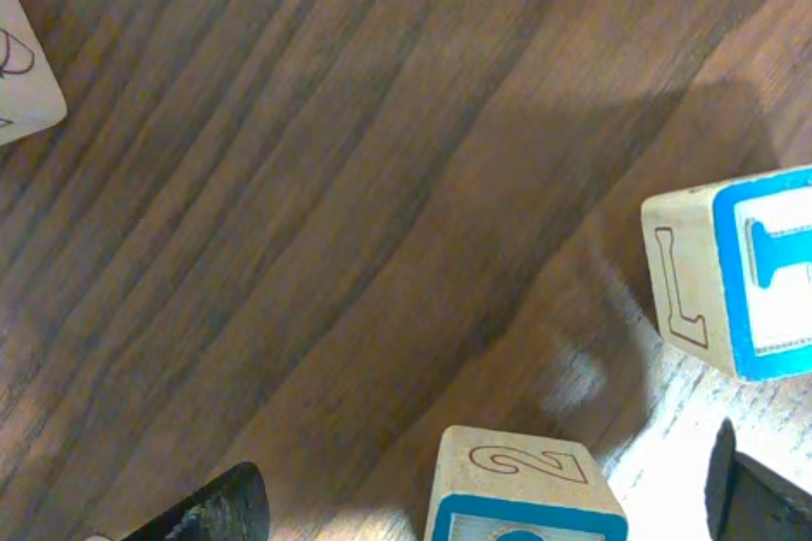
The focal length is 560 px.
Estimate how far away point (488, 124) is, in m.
0.10
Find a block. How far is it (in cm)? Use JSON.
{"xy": [785, 252], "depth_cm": 7.9}
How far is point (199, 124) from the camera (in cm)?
10.3
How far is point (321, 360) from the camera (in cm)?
10.9
